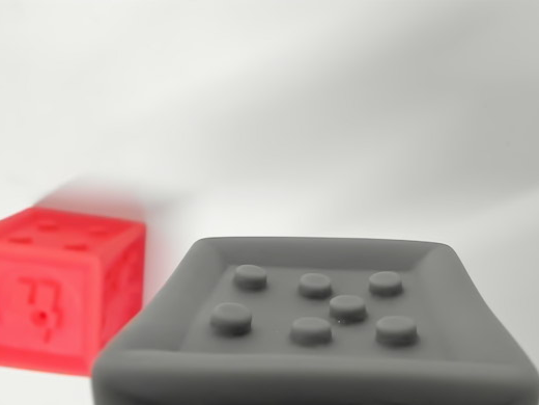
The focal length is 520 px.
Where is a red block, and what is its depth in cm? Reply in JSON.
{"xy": [66, 270], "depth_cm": 20.7}
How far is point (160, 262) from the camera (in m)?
0.259
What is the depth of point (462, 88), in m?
0.235
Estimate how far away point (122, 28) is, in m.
0.229
